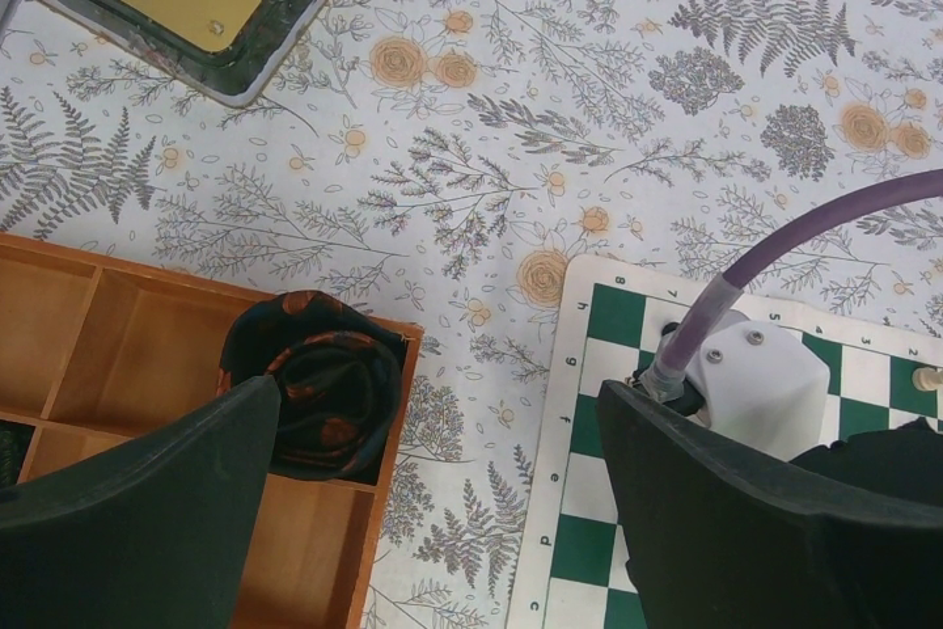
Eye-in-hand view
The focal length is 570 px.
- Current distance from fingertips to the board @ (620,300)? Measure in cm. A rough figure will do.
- I estimate 25 centimetres.
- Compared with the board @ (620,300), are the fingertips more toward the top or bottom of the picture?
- The fingertips are nearer the bottom of the picture than the board @ (620,300).
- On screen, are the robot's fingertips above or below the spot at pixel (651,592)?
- In the image, the robot's fingertips are above the spot at pixel (651,592).
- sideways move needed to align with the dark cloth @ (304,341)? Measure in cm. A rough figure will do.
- 7 centimetres to the left, approximately.
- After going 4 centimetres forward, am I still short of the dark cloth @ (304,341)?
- yes
